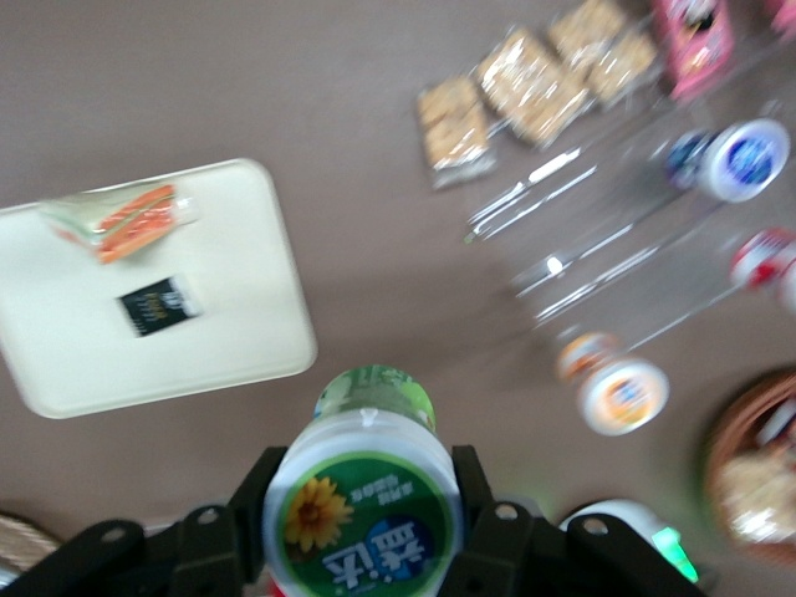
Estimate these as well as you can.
Prompt: Is the packet @ (154, 305)'s width under 10 centimetres? Yes or no?
Response: Yes.

Prompt: what is distance between the green gum @ (362, 494) and the tray @ (223, 286)
I need it in cm. No need to be exact. Write numbers in words.
Response: Fifty-one centimetres.

Prompt: Quick one: depth of the tray @ (223, 286)? I need it in cm. No need to be exact. Write numbers in words.
Response: Fifty-eight centimetres.

Prompt: Distance from camera: which is greater, the sandwich @ (124, 218) or the packet @ (154, 305)?
Response: The packet.

